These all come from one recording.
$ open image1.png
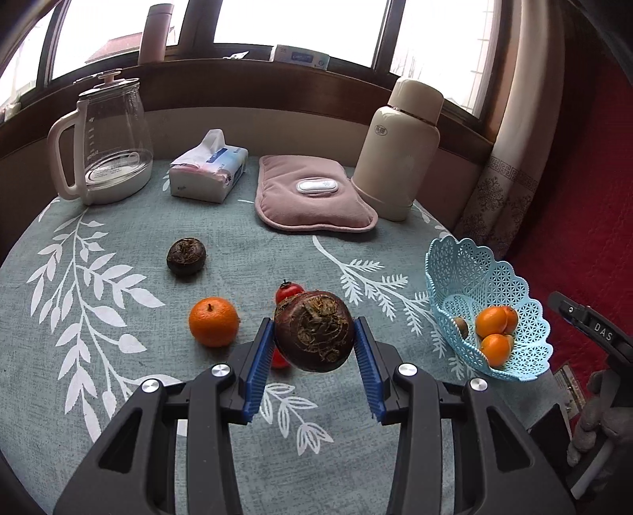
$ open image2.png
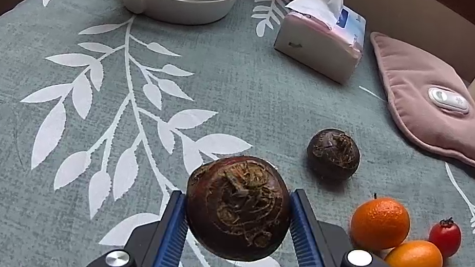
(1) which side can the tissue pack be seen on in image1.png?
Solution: left
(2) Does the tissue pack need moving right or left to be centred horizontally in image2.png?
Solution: left
